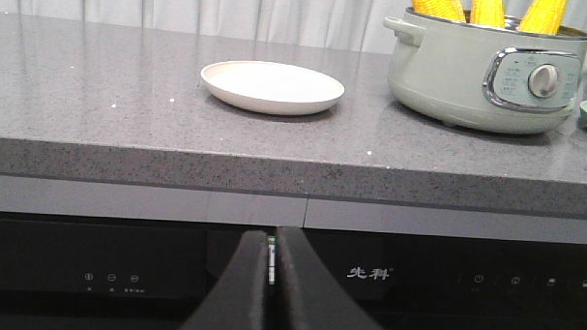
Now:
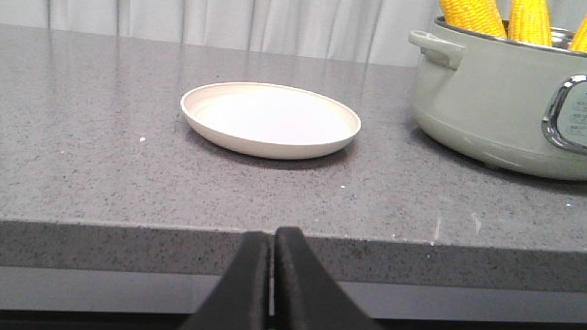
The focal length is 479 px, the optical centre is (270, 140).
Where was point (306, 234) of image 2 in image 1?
[295, 159]
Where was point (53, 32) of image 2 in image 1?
[87, 24]
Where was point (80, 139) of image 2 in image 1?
[125, 99]
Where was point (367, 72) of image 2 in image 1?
[360, 58]
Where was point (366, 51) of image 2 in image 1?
[359, 42]
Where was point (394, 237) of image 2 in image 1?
[360, 163]
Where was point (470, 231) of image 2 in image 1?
[419, 162]
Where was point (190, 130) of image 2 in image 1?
[208, 95]
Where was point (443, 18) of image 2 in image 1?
[412, 7]
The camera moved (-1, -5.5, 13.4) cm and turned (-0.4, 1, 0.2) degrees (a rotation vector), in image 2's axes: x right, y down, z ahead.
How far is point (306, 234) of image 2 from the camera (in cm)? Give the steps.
Match in image 1: (295, 159)
Lens distortion: small
With the camera's turn undone = (295, 159) rotated by (0.4, -1, -0.2) degrees = (287, 156)
Disparity in y = 156 - 234 = -78 px
Pixels from centre = 156 - 140 = 16 px
Depth = (focal length * move down - pixels from centre * move ahead) / disparity = (479 * (-5.5) - 16 * 13.4) / (-78) = (-2634.5 - 214.4) / (-78) = -2848.9 / (-78) = 36.5 cm
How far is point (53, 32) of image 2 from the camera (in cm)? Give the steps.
Match in image 1: (87, 24)
Lens distortion: small
With the camera's turn undone = (87, 24) rotated by (0.4, -1, -0.2) degrees = (77, 20)
Disparity in x = 77 - 53 = 24 px
Pixels from centre = 77 - 270 = -193 px
Depth = (focal length * move right - pixels from centre * move ahead) / disparity = (479 * (-1) - (-193) * 13.4) / 24 = (-479 - (-2586.2)) / 24 = 2107.2 / 24 = 87.8 cm
